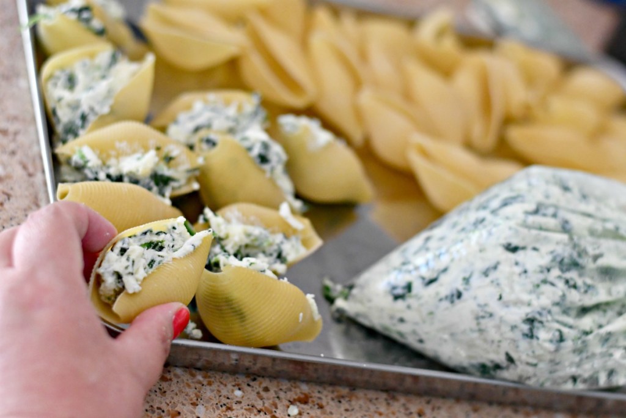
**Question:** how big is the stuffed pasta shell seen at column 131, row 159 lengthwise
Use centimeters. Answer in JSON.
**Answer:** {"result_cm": 6.0}

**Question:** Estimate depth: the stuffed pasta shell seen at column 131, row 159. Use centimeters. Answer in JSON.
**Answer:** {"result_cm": 36.9}

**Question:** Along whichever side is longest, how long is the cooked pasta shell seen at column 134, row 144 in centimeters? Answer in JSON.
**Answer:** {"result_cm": 6.0}

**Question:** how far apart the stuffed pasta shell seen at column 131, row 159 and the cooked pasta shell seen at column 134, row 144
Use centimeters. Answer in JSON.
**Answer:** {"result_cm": 0.7}

